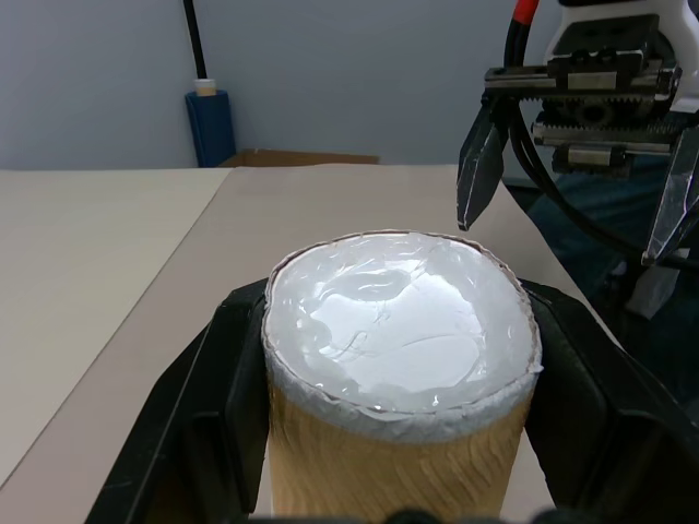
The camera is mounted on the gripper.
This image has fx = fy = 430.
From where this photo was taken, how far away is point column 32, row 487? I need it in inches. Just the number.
9.0
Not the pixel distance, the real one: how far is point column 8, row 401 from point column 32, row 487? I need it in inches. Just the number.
3.2
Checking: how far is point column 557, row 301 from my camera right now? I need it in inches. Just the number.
3.0
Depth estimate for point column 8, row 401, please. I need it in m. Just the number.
0.281
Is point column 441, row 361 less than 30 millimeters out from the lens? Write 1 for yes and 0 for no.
0
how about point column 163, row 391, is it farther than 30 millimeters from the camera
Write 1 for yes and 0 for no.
1
